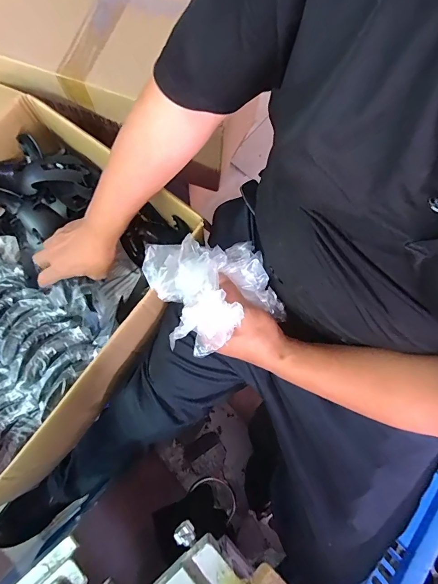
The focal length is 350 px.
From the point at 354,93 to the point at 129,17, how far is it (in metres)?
0.537

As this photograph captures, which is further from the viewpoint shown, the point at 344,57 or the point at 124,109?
the point at 124,109

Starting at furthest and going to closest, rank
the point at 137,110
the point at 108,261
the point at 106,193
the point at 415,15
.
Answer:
the point at 108,261, the point at 106,193, the point at 137,110, the point at 415,15

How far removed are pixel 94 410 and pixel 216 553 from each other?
13.50 inches

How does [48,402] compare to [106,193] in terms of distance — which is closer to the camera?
[106,193]

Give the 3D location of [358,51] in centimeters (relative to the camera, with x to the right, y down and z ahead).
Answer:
(8.2, -14.2, 21.0)

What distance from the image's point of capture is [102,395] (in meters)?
0.565

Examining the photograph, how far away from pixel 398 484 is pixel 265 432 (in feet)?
1.531

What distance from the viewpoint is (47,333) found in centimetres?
57.4

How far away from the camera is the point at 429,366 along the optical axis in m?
0.379

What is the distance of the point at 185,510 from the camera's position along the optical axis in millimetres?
595

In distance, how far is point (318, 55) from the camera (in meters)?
0.233

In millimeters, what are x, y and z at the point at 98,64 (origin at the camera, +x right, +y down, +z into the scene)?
(-190, -357, 551)

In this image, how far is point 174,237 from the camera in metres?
0.632

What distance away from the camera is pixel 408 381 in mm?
379

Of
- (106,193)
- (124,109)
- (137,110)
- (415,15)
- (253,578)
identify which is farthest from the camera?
(124,109)

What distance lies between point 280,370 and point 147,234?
13.62 inches

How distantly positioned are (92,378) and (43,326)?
15.5 cm

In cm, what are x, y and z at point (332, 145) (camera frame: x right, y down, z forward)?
(8.2, -10.6, 25.5)

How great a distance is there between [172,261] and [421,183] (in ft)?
0.980

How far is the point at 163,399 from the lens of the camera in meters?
0.543

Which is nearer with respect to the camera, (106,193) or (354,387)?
(354,387)

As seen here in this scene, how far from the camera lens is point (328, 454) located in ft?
1.552
